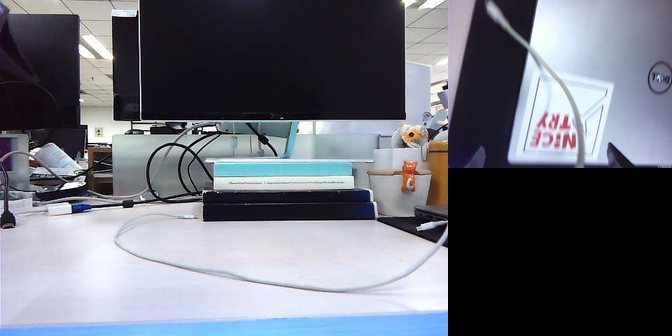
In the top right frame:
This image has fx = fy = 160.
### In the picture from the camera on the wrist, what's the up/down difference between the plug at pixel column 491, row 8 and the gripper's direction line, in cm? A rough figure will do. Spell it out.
Up: six centimetres.

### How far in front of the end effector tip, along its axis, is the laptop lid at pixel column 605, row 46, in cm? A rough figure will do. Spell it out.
Eleven centimetres.

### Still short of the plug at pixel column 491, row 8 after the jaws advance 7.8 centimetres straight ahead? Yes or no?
Yes.

